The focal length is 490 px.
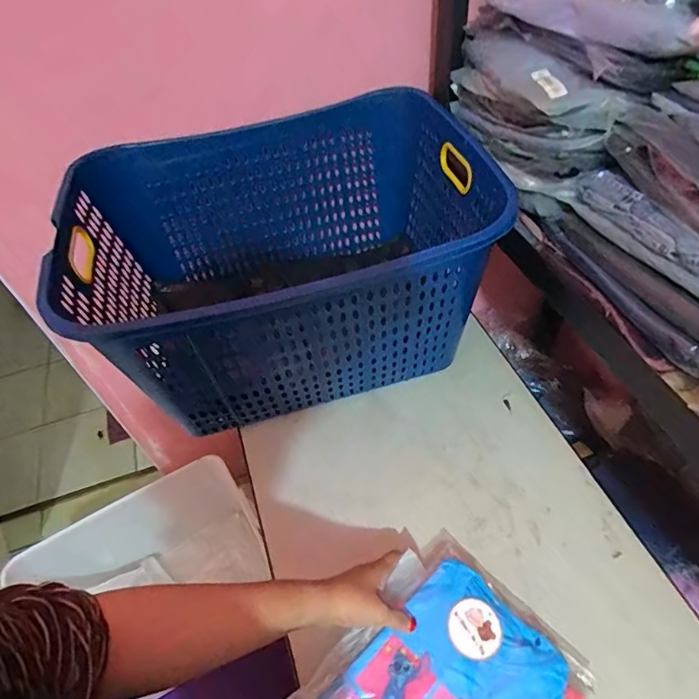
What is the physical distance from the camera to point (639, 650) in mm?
540

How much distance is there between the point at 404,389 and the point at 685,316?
388 mm

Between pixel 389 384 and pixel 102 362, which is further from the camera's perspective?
pixel 102 362

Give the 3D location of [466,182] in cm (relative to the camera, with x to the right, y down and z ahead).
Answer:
(16.4, -23.4, 68.4)

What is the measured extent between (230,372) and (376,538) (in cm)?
28.9

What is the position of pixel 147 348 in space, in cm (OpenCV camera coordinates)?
(-22.0, -0.1, 53.3)

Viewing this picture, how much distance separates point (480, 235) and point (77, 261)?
1.662 feet

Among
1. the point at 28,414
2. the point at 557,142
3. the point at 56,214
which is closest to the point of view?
the point at 557,142

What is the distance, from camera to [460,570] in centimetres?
56.1

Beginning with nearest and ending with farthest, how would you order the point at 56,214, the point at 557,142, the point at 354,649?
the point at 354,649 < the point at 557,142 < the point at 56,214

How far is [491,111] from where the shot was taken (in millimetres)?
683

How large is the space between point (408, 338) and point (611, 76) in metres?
0.37

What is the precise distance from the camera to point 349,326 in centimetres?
61.2

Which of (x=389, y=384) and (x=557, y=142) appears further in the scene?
(x=389, y=384)

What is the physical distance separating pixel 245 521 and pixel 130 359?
3.163ft

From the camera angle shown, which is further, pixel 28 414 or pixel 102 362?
pixel 28 414

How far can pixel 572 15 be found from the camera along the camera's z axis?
56.3 cm

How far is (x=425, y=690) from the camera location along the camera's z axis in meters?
0.50

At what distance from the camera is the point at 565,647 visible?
0.54 m

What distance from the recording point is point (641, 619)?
55.6 centimetres

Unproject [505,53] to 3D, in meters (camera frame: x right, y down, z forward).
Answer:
(0.201, -0.380, 0.632)

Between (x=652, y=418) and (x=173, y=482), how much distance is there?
1.12 meters

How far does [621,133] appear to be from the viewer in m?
0.56
